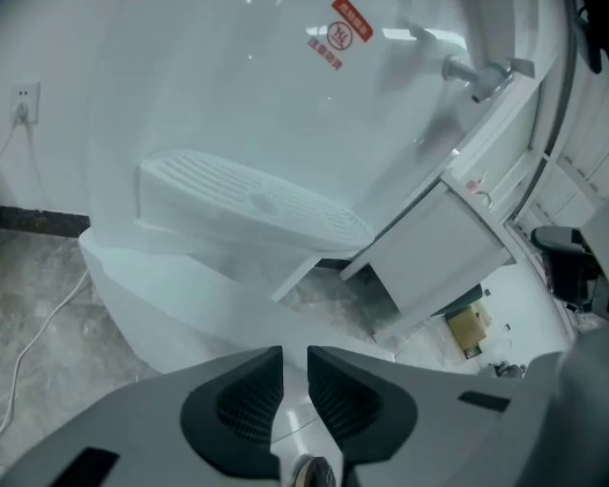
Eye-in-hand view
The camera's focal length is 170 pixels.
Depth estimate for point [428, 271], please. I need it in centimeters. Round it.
Maybe 71cm.
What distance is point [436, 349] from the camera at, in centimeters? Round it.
121cm.
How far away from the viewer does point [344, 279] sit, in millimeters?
Close to 1025mm.
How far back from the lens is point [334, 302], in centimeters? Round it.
That's 82cm.
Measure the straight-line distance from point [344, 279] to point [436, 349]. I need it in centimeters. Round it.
Just about 122cm.
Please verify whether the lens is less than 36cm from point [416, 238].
no
